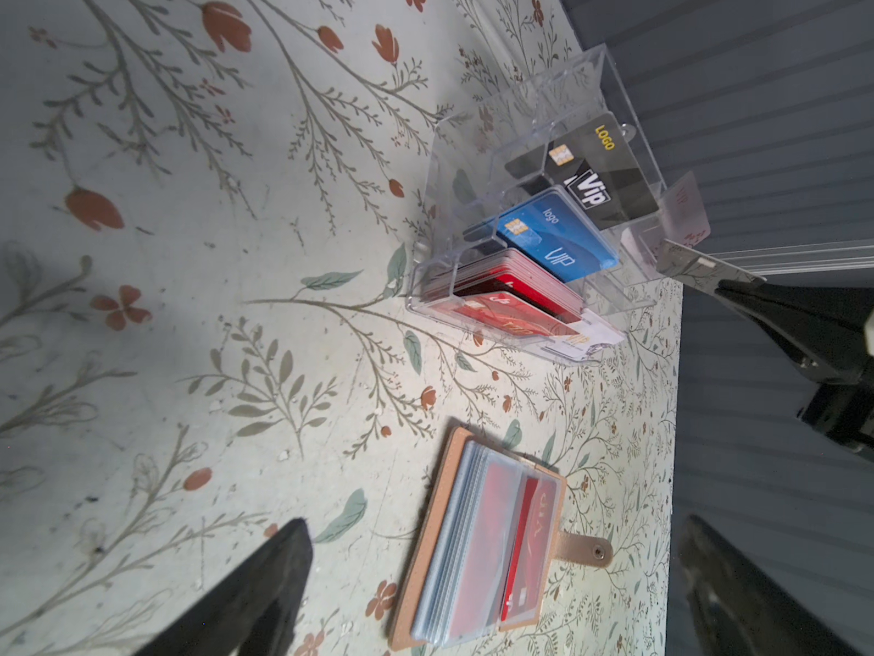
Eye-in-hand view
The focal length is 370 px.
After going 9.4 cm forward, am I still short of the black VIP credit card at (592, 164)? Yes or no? yes
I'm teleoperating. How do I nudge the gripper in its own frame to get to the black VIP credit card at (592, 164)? 5.3 cm right, 7.2 cm up, 13.8 cm forward
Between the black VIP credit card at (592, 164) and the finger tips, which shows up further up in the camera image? the black VIP credit card at (592, 164)
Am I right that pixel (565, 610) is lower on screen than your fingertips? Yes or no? yes
